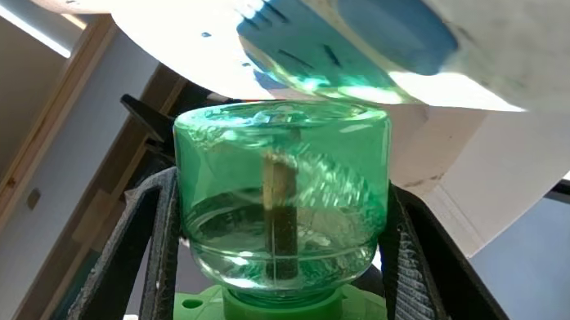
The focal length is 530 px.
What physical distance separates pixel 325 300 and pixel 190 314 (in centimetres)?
3.3

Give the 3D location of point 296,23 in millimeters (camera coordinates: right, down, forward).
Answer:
(2, -24, 99)

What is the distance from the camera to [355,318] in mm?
123

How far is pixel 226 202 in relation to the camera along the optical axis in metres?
0.110

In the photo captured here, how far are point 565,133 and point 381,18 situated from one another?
0.367 meters

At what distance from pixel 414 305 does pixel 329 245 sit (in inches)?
0.82

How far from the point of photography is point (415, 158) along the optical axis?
36.2cm

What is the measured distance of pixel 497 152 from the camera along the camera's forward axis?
363mm

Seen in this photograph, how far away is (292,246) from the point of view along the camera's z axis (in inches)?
4.28

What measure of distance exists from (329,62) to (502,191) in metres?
0.305

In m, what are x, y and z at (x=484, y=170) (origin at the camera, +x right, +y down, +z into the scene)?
(0.130, 0.008, 0.359)

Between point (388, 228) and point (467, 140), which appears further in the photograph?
point (467, 140)

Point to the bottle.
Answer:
(282, 163)

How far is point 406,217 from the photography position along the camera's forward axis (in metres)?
0.116

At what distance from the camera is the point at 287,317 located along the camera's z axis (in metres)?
0.114

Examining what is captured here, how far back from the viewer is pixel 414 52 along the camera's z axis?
0.265ft
